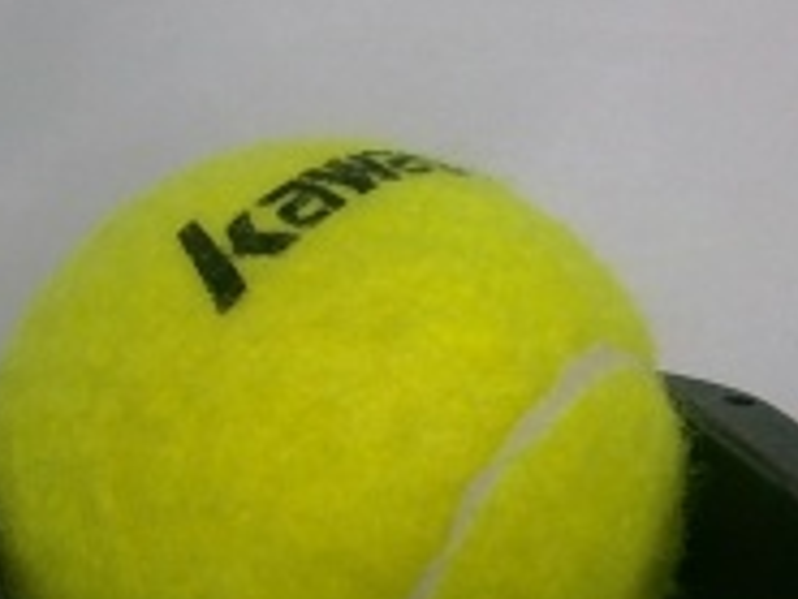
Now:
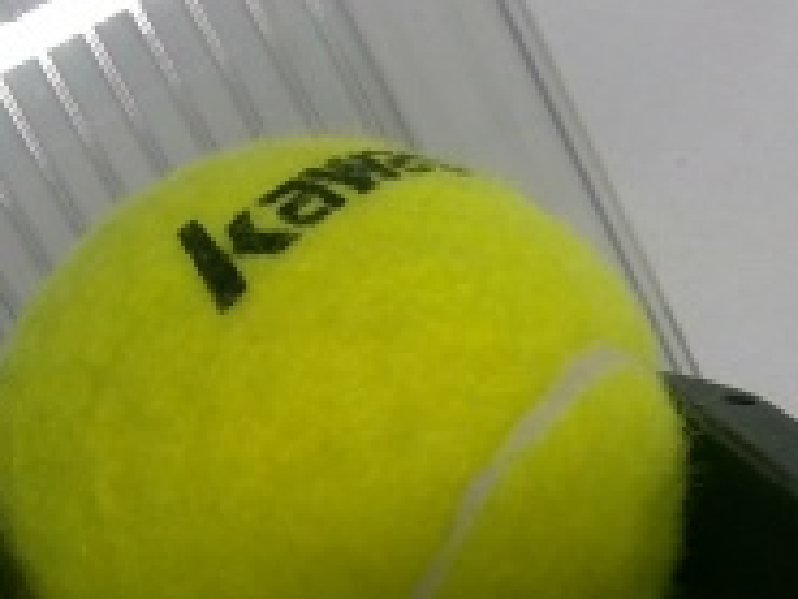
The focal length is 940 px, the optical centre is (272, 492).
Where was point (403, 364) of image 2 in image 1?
moved
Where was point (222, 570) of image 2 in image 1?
moved
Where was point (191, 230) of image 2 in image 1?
on the gripper
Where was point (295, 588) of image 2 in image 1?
moved
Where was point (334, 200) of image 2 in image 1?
on the gripper
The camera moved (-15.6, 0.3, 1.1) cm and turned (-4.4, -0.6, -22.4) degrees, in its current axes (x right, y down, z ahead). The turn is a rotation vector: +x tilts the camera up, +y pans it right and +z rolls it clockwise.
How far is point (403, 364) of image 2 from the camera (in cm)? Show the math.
In image 1: it moved, so can't triangulate
Estimated depth ≈ 6.1 cm
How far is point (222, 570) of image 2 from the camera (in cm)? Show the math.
In image 1: it moved, so can't triangulate
Estimated depth ≈ 6.2 cm
